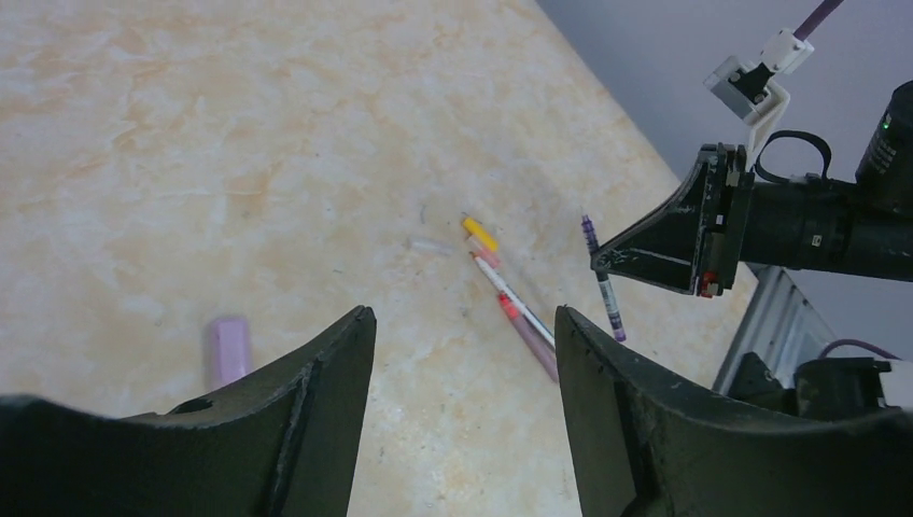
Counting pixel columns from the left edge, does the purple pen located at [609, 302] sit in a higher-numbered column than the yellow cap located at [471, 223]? yes
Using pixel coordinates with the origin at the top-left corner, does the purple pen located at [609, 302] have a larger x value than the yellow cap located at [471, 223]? yes
